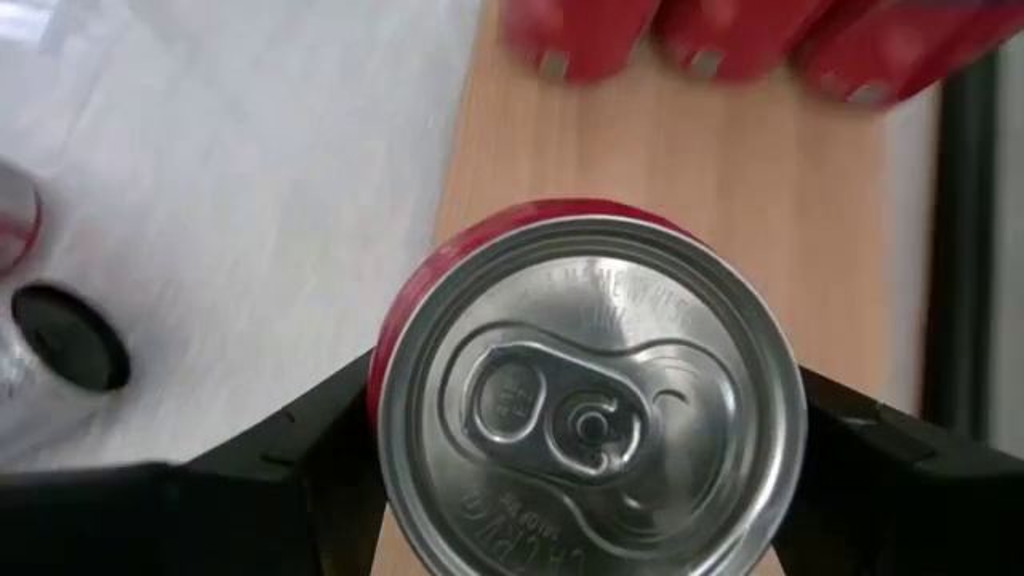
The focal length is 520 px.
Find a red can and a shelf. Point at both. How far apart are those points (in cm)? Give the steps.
Red can: at (591, 431), depth ≈ 7.2 cm
Shelf: at (672, 152), depth ≈ 22.9 cm
Difference in the image plane ≈ 10.0 cm
Depth difference = 22.9 − 7.2 = 15.7 cm
Total distance = √(difference in the image plane² + depth difference²) = √(10.0² + 15.7²) = 18.6 cm
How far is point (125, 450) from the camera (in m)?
0.234
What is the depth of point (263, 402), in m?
0.242
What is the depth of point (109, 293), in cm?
24.8
